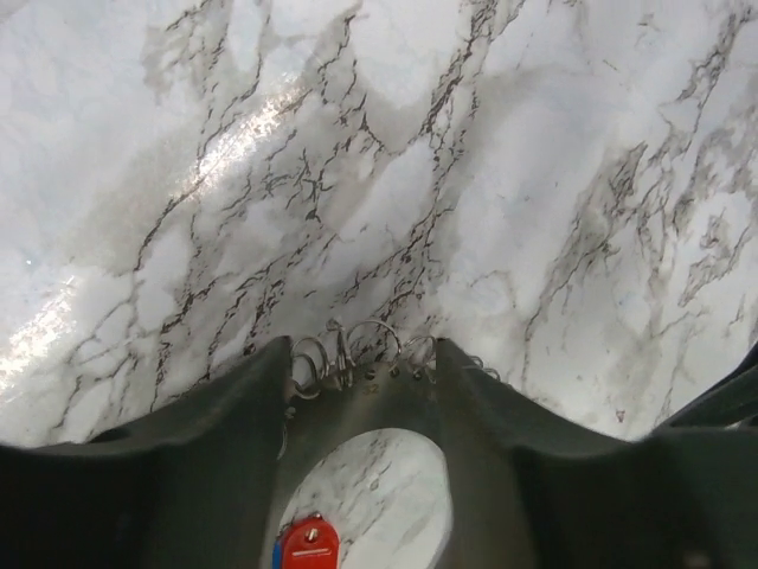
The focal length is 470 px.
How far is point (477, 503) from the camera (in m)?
0.080
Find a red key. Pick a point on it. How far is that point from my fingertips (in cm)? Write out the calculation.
Where the fingertips would meet: at (362, 348), depth ≈ 14.9 cm
Red key: at (309, 542), depth ≈ 17.8 cm
Forward = object depth - fingertip depth = 17.8 - 14.9 = 2.9 cm
Right of the fingertips ≈ -2.2 cm
Down from the fingertips ≈ 7.9 cm
Distance = √(forward² + right² + down²) = √(2.9² + (-2.2)² + 7.9²) = 8.7 cm
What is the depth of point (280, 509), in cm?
17.4
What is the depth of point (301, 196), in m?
0.172
